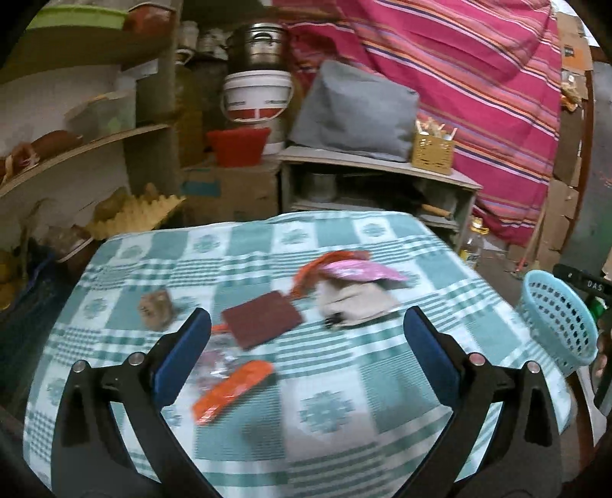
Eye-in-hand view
Question: Is the green checked tablecloth at [324, 406] at a shallower depth than the cushion at [355, 111]?
Answer: yes

Question: Not the pixel distance, the real one: how far is the cushion at [355, 111] from the beige crumpled packet at [355, 303] in meters?
Answer: 0.732 meters

Question: What's the distance to the pink wrapper at [359, 271] from the camera position in meters?
Answer: 0.279 meters

Question: How far away does the orange wrapper at [233, 387] sit from the point where this was shot in meters?
Answer: 0.160 meters

